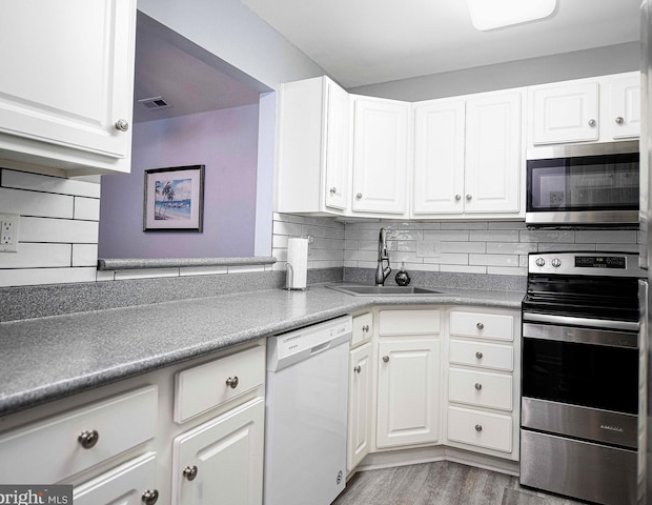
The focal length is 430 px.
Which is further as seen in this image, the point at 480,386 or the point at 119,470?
the point at 480,386

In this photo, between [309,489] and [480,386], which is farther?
[480,386]

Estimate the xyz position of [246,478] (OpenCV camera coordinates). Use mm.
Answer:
(-252, 717, 1355)

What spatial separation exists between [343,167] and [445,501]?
1.89m

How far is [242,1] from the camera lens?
2257mm

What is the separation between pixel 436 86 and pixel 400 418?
229cm

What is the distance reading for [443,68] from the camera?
3026mm

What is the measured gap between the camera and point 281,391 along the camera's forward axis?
1489 millimetres

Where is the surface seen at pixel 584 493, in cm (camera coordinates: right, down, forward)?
(123, 115, 204)

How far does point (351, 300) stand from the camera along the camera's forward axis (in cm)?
216

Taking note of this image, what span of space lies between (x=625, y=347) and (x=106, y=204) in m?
4.47

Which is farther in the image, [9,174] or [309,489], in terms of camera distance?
[309,489]

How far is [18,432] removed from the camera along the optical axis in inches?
30.0

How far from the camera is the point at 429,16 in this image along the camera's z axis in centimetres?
237

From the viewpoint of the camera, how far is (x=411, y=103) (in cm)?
282

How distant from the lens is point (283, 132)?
8.67ft

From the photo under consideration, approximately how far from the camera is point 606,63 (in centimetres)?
263

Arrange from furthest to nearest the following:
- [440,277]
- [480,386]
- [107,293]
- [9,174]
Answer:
[440,277], [480,386], [107,293], [9,174]

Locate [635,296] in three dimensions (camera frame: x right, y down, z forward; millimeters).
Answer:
(1648, 232, 2272)

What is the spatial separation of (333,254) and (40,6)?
241cm

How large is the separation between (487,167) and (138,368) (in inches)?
91.4

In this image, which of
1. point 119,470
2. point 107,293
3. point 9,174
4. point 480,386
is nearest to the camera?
point 119,470

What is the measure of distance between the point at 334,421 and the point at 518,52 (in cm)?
252
